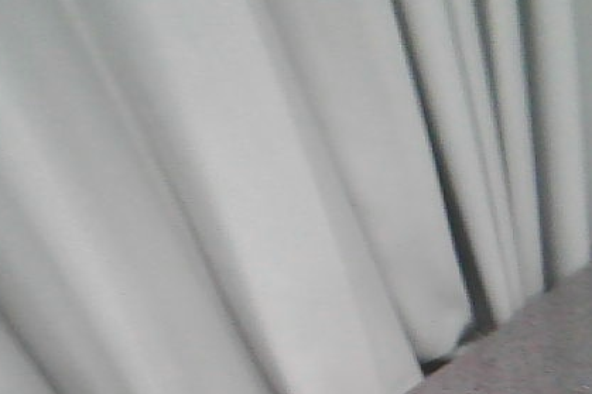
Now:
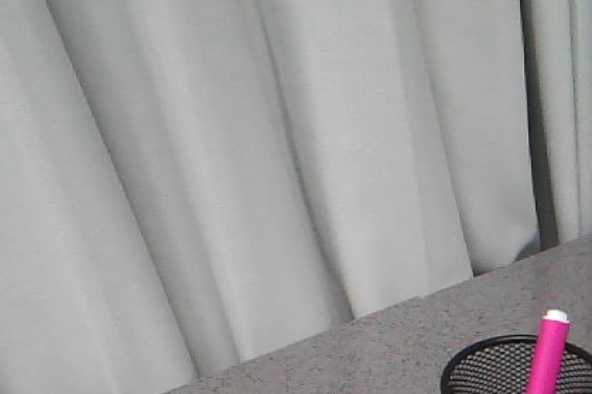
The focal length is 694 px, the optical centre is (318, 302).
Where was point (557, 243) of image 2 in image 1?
[494, 325]
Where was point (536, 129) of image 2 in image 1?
[461, 222]
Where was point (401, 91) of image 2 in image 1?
[337, 227]
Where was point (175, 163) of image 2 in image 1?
[108, 346]
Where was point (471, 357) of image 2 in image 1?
out of view
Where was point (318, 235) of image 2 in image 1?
[266, 373]
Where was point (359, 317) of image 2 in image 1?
out of view
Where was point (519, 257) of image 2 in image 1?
[460, 342]
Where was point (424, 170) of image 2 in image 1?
[367, 293]
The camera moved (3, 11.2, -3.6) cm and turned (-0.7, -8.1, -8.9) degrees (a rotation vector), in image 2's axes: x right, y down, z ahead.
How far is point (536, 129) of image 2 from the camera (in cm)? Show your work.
In image 1: (461, 222)
Lens distortion: small
With the camera's turn undone = (461, 222) rotated by (0.7, 8.1, 8.9) degrees = (579, 242)
Shift in y = 242 - 129 = 113 px
Pixels from centre = 242 - 302 = -60 px
Depth = (focal length * move down - pixels from centre * move ahead) / shift = (694 * 11.2 - (-60) * (-3.6)) / 113 = (7772.8 - 216) / 113 = 7556.8 / 113 = 66.9 cm
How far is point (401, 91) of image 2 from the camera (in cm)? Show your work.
In image 1: (337, 227)
Lens distortion: small
With the camera's turn undone = (337, 227) rotated by (0.7, 8.1, 8.9) degrees = (448, 229)
Shift in y = 229 - 91 = 138 px
Pixels from centre = 229 - 302 = -73 px
Depth = (focal length * move down - pixels from centre * move ahead) / shift = (694 * 11.2 - (-73) * (-3.6)) / 138 = (7772.8 - 262.8) / 138 = 7510 / 138 = 54.4 cm
